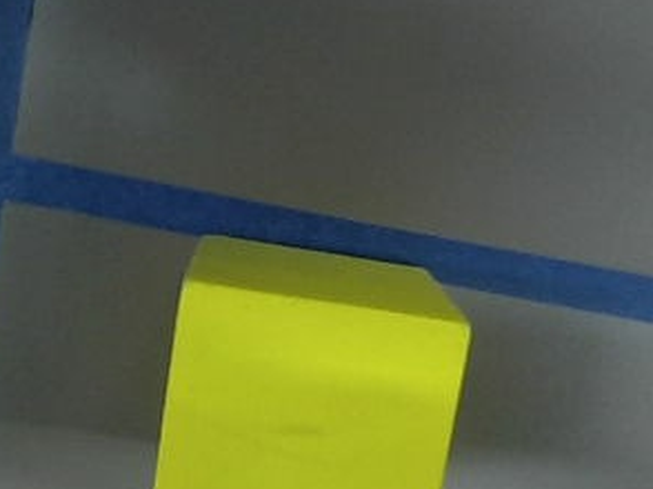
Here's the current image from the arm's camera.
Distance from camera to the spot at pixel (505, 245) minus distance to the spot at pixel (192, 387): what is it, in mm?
55 mm
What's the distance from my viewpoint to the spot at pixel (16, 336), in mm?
213 mm
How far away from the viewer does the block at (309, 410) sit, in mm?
165 mm
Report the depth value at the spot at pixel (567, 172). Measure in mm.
217 mm
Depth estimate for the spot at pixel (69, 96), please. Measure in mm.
207 mm
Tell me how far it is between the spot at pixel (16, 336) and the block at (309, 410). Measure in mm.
79 mm
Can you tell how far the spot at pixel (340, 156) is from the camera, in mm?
213 mm
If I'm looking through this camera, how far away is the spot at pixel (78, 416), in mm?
216 mm
